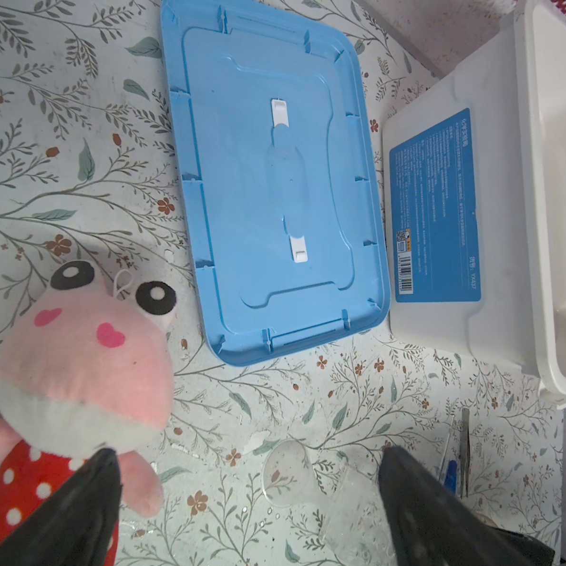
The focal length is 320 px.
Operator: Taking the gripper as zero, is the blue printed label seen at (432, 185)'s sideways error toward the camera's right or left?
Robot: right
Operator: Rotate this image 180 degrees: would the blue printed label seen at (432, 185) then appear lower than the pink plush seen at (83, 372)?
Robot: yes
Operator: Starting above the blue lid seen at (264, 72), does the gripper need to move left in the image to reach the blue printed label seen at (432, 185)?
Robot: no
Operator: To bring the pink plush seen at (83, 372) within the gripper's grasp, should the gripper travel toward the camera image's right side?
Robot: no
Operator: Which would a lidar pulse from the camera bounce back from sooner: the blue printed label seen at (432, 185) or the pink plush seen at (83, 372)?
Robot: the pink plush
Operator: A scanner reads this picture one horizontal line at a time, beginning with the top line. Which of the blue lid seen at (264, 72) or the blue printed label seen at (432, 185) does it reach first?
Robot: the blue lid
